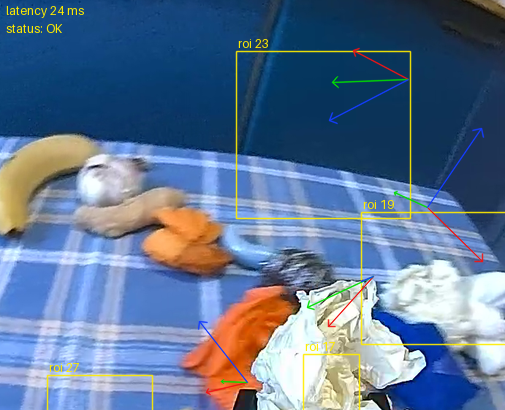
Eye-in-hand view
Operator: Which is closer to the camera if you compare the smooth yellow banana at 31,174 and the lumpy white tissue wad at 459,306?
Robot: The lumpy white tissue wad.
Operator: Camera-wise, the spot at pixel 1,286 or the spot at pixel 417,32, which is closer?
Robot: The spot at pixel 1,286.
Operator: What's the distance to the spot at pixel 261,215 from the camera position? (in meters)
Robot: 0.397 meters.
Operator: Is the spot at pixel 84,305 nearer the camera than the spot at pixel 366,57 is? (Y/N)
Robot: Y.
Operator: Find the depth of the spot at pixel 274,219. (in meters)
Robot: 0.396 meters.
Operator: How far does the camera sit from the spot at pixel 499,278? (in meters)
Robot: 0.288 meters.
